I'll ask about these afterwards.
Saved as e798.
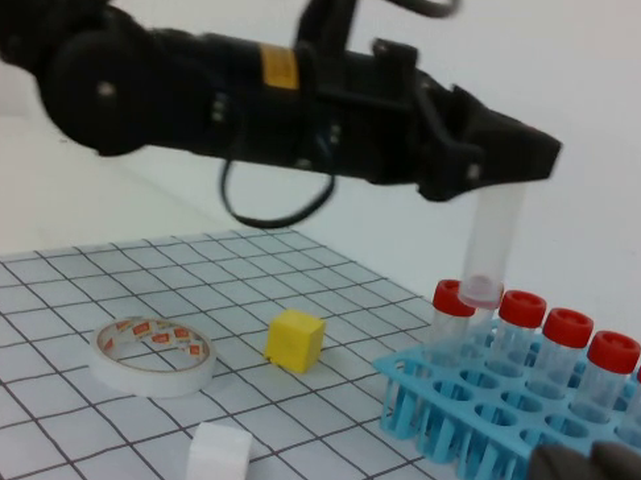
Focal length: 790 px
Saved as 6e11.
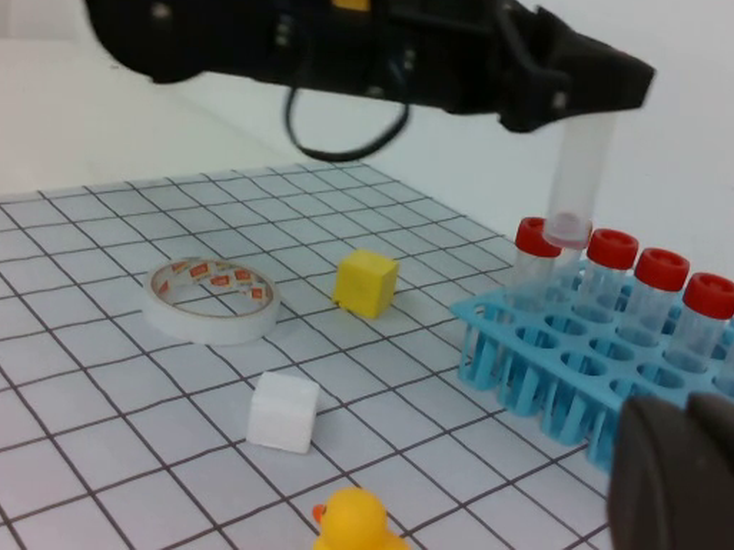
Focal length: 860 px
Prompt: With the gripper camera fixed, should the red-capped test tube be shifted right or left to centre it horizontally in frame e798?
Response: left

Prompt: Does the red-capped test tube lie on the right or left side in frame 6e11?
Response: right

